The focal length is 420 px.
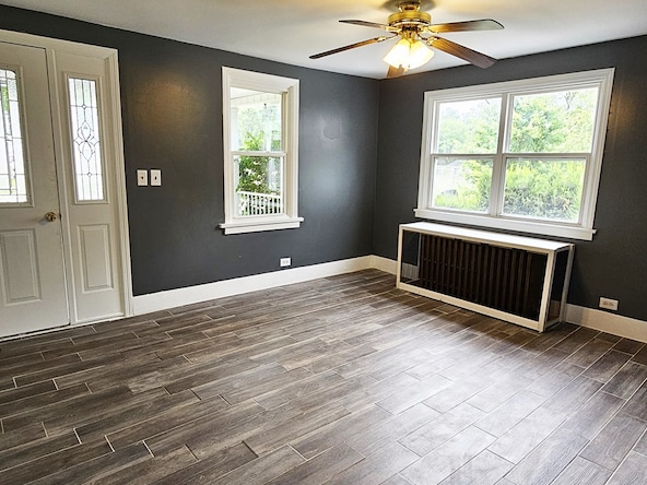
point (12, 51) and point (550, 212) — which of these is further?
point (550, 212)

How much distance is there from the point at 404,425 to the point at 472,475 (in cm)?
45

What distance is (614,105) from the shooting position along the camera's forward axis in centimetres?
360

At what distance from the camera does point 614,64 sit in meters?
3.56

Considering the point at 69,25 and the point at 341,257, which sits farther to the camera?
the point at 341,257

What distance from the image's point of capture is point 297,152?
15.8ft

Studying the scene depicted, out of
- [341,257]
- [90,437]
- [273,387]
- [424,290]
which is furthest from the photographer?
[341,257]

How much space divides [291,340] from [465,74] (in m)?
3.33

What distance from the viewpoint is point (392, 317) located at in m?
4.00

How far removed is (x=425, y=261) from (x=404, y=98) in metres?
2.02

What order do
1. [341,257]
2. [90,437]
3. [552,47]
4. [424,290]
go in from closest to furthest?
[90,437] → [552,47] → [424,290] → [341,257]

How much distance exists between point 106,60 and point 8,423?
8.93 feet

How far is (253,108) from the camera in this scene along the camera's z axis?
179 inches

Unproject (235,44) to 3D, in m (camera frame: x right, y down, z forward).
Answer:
(-0.80, -1.79, 3.84)

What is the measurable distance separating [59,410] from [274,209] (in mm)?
2976

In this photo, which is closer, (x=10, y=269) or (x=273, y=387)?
(x=273, y=387)

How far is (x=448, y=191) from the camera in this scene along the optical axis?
16.3ft

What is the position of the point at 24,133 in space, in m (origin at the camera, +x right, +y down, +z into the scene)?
(-2.23, -0.81, 3.13)

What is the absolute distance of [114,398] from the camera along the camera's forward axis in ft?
8.26

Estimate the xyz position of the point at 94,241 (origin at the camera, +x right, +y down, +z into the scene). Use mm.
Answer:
(-1938, -5, 3550)

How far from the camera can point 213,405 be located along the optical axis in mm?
2475

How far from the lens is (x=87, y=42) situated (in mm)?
3319

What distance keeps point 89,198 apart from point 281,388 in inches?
89.1
